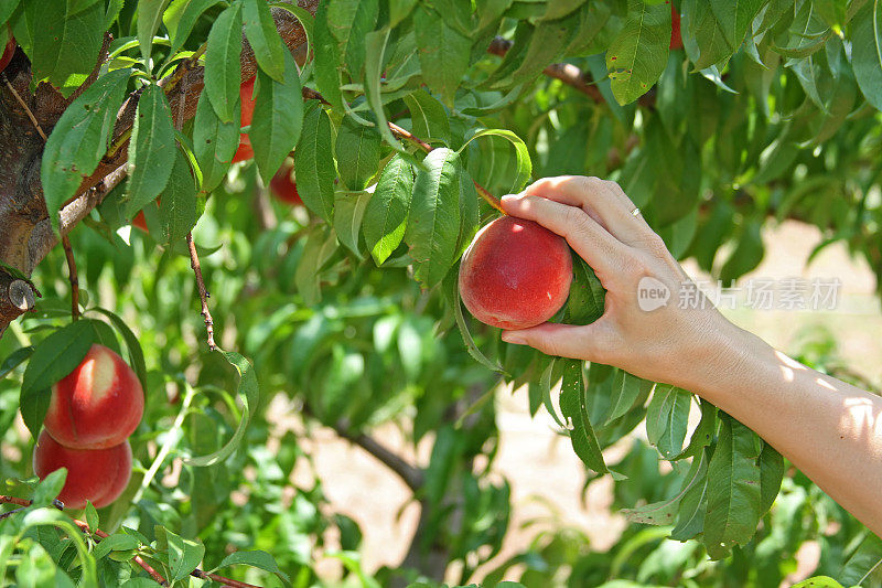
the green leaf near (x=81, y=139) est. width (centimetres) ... 3.1
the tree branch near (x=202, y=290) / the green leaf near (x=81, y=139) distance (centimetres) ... 13.2
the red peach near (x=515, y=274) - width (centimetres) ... 7.1
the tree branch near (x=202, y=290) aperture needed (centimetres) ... 0.4
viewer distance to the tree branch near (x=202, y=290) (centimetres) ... 80.0
